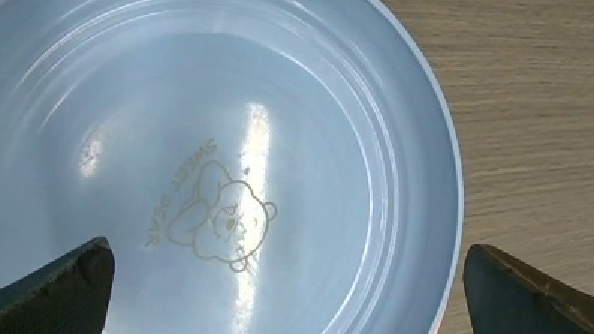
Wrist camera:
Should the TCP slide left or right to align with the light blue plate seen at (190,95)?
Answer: left
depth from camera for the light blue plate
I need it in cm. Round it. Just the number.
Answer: 22
